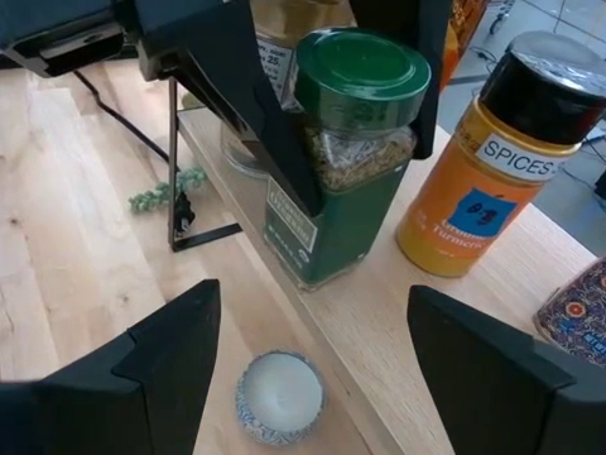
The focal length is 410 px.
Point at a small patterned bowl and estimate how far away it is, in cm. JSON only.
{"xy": [280, 398], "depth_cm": 27.7}
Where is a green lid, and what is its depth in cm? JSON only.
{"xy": [361, 75], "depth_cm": 13.2}
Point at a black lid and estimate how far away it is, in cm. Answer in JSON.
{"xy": [552, 87], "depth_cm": 14.6}
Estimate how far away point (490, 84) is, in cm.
16.7
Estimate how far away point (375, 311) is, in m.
0.199
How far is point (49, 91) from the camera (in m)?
0.502
